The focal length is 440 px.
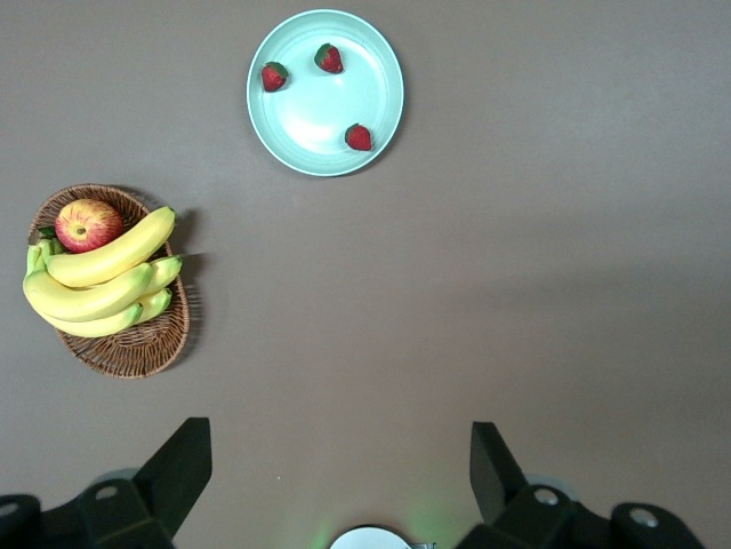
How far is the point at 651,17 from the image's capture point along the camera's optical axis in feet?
1.773

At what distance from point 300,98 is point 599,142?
393 mm

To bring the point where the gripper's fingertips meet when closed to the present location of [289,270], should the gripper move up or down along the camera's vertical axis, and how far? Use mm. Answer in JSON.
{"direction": "up", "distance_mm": 75}

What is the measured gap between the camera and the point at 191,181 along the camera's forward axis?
0.608 m

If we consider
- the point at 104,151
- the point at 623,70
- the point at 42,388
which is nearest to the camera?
the point at 623,70

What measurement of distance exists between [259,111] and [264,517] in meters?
0.624

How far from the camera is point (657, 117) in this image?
0.564 metres

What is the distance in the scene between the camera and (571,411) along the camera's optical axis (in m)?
0.653

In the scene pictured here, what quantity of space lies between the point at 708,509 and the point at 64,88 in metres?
1.115

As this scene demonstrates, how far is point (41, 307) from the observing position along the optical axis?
554mm

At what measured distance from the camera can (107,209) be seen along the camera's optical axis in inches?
22.54

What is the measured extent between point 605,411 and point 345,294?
42.2 cm

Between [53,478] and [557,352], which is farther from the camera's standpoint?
[53,478]

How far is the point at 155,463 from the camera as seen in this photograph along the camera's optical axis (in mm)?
119

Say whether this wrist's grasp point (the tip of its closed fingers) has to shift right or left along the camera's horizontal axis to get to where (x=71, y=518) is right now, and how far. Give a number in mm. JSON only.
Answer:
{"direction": "left", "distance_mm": 58}

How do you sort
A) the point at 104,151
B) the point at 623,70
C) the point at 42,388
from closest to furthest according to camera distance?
the point at 623,70
the point at 104,151
the point at 42,388

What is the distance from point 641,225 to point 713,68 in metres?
0.206

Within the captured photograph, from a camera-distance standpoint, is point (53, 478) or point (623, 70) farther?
point (53, 478)

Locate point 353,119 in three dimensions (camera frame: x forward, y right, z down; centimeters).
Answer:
(57.6, -2.0, -20.8)

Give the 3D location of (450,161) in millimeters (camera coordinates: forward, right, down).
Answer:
(587, 108, -156)

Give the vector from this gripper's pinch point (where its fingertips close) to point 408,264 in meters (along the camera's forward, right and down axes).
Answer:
(0.455, 0.065, -0.083)

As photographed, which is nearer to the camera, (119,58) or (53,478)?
(119,58)

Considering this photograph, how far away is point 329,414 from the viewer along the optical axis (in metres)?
0.673

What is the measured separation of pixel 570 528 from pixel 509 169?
547mm

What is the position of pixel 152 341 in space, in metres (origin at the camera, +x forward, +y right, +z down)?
(0.654, -0.321, 0.092)

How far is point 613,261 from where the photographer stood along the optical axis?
605 millimetres

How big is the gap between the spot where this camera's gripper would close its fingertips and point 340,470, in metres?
0.580
